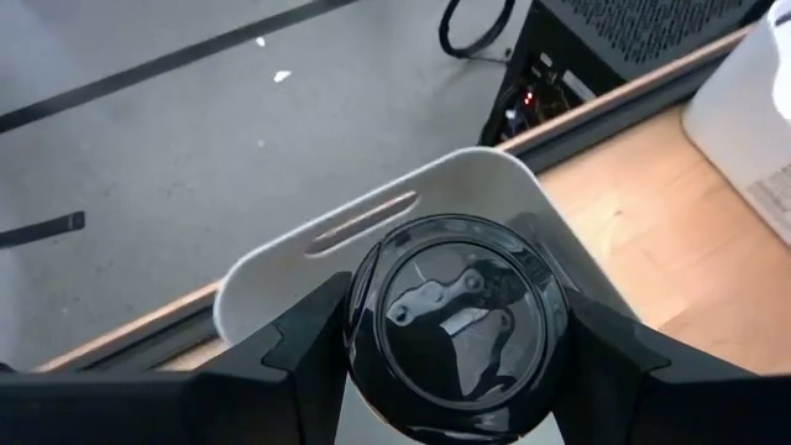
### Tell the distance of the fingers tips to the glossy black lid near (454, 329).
4.2 cm, roughly.

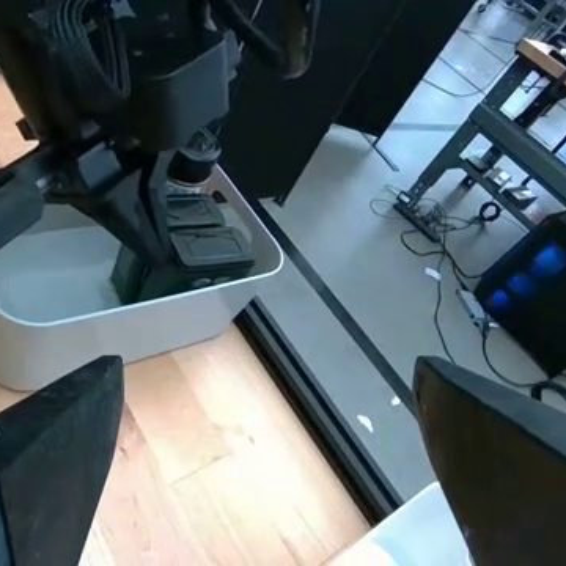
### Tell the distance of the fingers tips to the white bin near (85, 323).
17.1 cm, roughly.

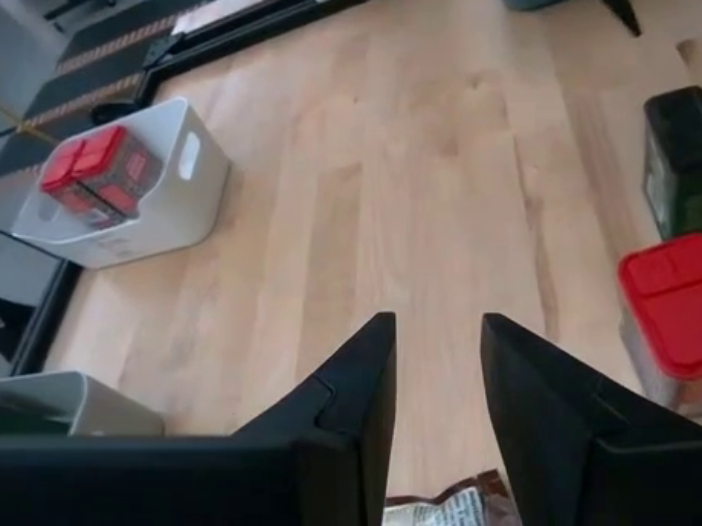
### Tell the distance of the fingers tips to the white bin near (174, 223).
42.9 cm, roughly.

